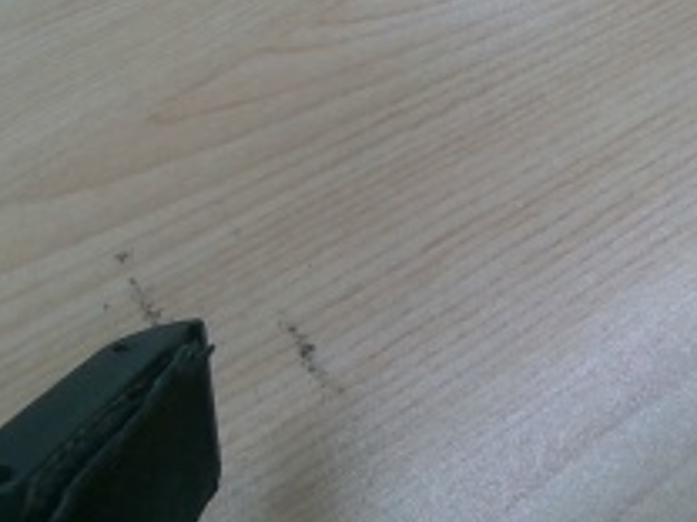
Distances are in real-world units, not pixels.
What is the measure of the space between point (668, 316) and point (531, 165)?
0.126ft

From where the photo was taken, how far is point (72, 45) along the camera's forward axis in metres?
0.17

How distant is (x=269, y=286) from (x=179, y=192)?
0.097ft

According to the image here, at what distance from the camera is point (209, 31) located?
0.551 feet

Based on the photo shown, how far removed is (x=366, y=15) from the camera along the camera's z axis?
16.0cm

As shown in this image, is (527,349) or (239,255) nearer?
(527,349)

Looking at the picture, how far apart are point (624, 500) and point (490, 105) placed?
0.08 metres

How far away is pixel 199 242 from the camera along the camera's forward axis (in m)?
0.14

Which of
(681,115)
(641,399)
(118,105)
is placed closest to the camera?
(641,399)

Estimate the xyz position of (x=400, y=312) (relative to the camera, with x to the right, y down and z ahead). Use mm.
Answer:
(9, 9, 126)

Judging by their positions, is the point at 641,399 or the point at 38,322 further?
the point at 38,322

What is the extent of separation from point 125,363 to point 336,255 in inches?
2.29

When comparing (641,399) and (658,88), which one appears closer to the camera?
(641,399)

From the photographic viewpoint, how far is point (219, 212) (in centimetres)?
14.5

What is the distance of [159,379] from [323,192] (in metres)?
0.07

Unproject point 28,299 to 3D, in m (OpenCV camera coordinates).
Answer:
(-0.059, 0.008, 0.145)

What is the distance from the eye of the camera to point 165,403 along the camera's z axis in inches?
3.24

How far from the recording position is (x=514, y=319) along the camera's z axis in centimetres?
12.1

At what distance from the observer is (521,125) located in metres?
0.14

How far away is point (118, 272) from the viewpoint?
0.14m

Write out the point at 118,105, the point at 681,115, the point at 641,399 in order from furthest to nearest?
1. the point at 118,105
2. the point at 681,115
3. the point at 641,399

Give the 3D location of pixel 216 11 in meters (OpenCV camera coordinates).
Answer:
(-0.028, -0.055, 0.170)
